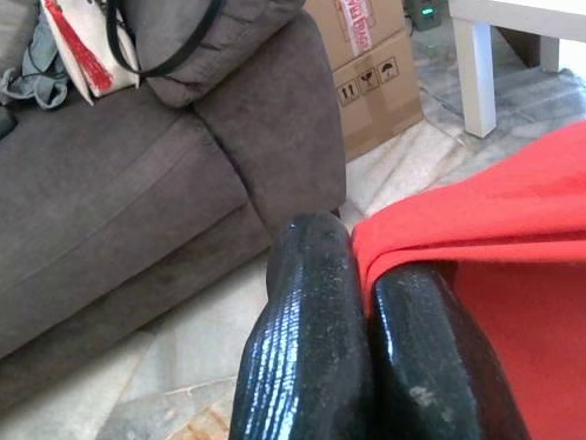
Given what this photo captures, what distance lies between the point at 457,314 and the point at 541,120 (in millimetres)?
1111

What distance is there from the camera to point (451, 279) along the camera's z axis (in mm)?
72

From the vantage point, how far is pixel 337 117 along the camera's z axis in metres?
0.825

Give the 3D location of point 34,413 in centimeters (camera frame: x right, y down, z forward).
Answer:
(-50.9, 38.2, 97.9)

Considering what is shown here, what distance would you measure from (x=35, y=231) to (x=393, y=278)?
746mm

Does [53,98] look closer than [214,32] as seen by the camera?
No

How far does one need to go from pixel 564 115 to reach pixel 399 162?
370 mm

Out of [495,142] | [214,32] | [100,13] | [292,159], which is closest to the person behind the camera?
[214,32]

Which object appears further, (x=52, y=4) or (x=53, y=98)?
(x=53, y=98)

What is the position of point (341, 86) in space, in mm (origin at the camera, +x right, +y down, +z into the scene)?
(104, -284, 996)

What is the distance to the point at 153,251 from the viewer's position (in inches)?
31.22

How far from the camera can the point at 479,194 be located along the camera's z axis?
75 millimetres

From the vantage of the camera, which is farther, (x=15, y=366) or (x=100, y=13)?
(x=15, y=366)

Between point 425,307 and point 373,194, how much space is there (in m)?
0.999

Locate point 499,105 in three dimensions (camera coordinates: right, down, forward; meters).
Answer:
(0.491, -0.272, 1.091)

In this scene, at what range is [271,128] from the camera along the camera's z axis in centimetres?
77.6

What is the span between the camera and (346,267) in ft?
0.228

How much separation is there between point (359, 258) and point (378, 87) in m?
1.025

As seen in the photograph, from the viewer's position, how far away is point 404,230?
7.5 cm

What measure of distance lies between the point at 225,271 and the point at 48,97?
16.71 inches

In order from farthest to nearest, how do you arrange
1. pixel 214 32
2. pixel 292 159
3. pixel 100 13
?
1. pixel 292 159
2. pixel 100 13
3. pixel 214 32

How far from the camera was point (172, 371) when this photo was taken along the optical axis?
93.2 centimetres

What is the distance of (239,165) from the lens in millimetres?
794
